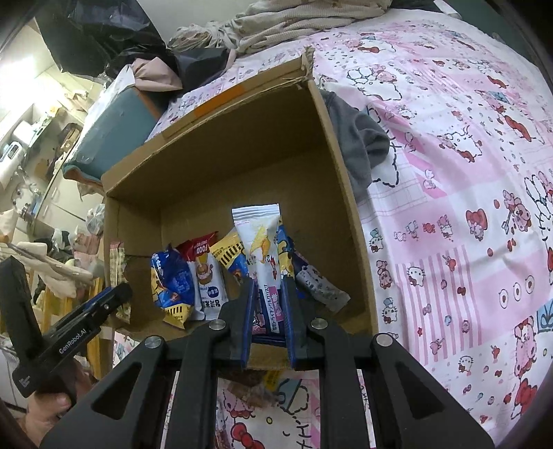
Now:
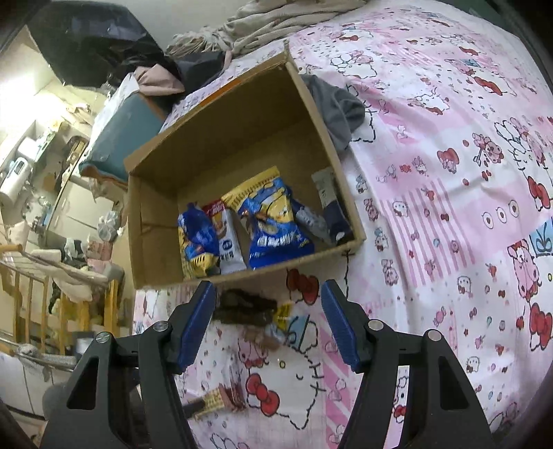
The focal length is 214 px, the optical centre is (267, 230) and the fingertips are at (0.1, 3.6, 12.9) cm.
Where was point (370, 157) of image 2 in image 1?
[389, 206]
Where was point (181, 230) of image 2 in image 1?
[155, 273]
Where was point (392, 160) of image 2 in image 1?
[415, 214]
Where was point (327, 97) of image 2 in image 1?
[346, 123]
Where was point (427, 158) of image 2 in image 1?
[454, 218]
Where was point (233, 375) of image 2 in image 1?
[218, 423]
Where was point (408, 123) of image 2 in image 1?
[437, 168]
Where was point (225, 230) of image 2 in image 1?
[210, 275]
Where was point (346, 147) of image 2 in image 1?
[363, 191]
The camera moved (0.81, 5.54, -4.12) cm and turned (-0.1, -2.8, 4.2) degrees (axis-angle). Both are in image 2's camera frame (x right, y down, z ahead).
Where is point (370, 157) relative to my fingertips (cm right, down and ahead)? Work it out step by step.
In image 1: (389, 206)
Lens distortion: too large to triangulate
Depth: about 23.1 cm
Right of the camera: about 12.6 cm
Down from the camera: about -8.9 cm
From the fingertips = (right, down, depth) - fingertips = (12.6, -8.9, 23.1) - (0.1, 3.6, 12.9) = (12.5, -12.5, 10.2) cm
Between the fingers? no
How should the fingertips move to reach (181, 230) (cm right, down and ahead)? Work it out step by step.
In image 1: (155, 273)
Lens distortion: too large to triangulate
Depth: about 26.6 cm
Right of the camera: about -11.3 cm
Down from the camera: about 0.1 cm
From the fingertips = (right, down, depth) - fingertips = (-11.3, 0.1, 26.6) - (0.1, 3.6, 12.9) = (-11.4, -3.5, 13.7) cm
Between the fingers? no
